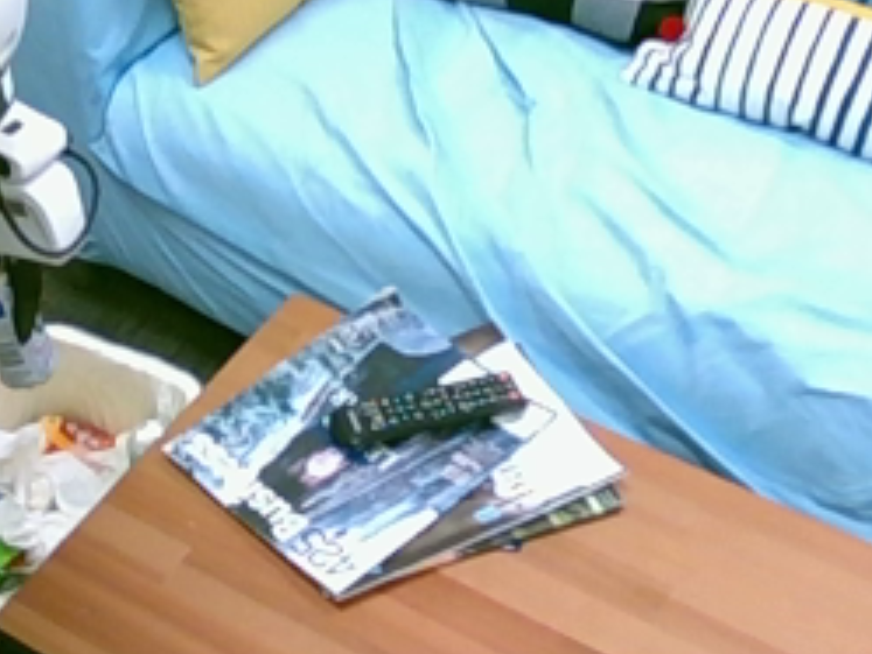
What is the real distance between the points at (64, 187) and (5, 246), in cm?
7.6
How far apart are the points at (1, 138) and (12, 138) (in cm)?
0.8
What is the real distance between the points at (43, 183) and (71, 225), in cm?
4.5
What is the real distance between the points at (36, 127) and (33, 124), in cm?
0.5
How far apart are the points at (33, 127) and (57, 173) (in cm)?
4.0
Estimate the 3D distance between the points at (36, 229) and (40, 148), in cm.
6.6
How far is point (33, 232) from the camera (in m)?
1.088
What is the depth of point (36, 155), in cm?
105.2
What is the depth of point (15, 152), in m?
1.045
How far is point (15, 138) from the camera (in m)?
1.057
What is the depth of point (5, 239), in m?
1.107
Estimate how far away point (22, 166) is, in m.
1.040
